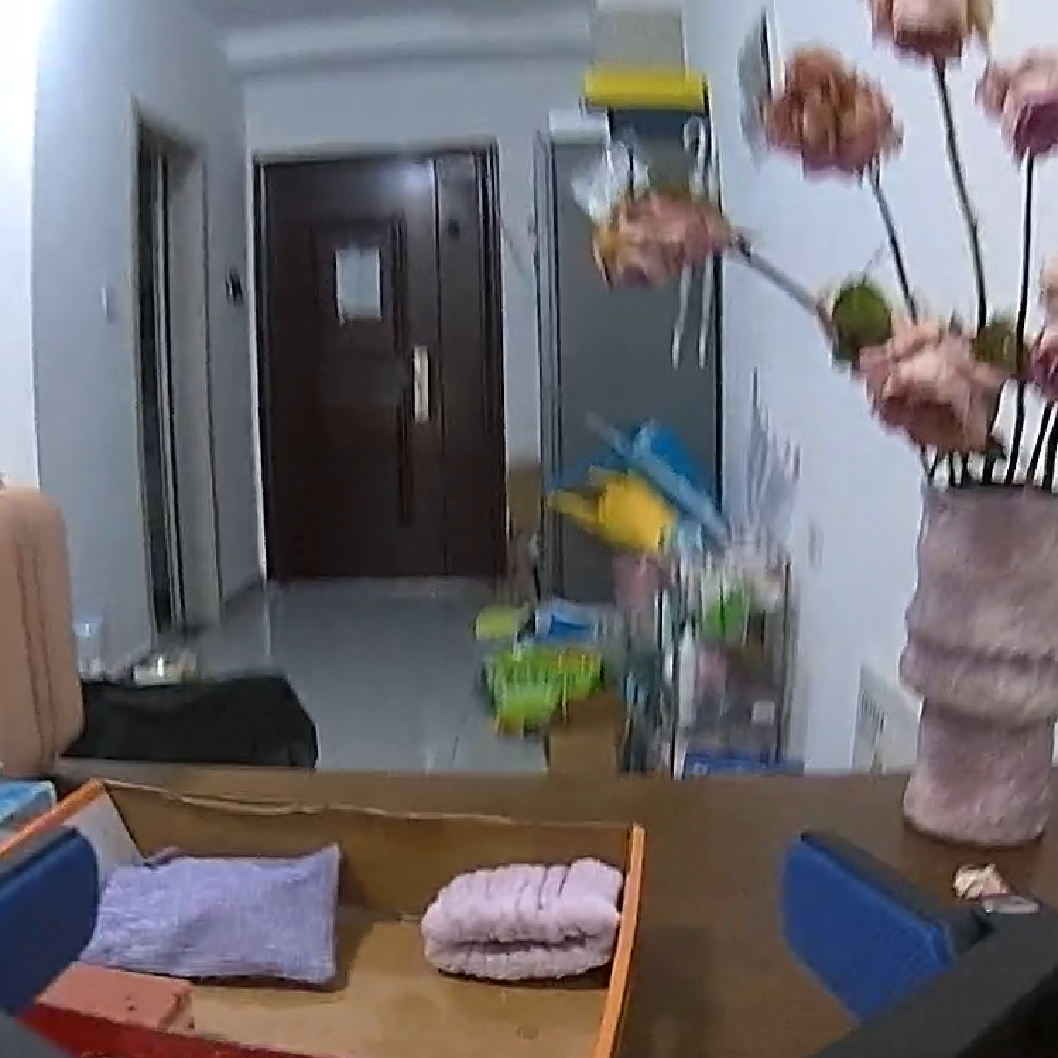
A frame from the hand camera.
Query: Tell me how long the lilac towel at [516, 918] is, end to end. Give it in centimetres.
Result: 10.1
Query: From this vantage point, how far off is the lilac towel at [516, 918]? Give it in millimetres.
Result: 515
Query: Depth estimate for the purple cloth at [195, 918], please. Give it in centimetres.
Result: 53.2
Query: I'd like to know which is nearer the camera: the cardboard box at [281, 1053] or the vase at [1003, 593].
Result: cardboard box
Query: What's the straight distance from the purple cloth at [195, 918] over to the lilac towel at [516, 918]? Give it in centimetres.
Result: 17.0
